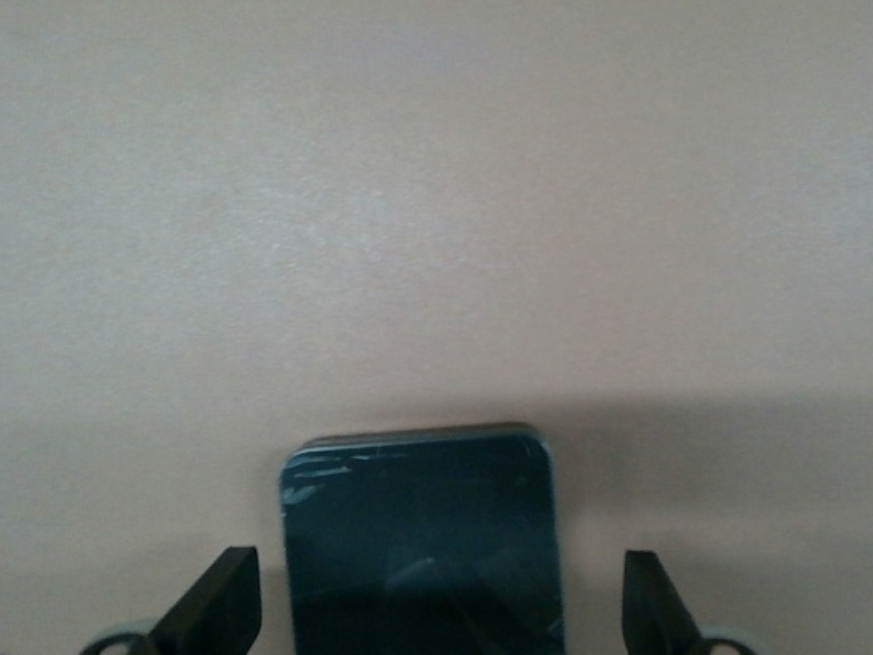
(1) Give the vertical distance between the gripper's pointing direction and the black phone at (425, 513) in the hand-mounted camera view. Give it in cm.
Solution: 1.3 centimetres up
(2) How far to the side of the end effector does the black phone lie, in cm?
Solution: 0.6 centimetres to the left
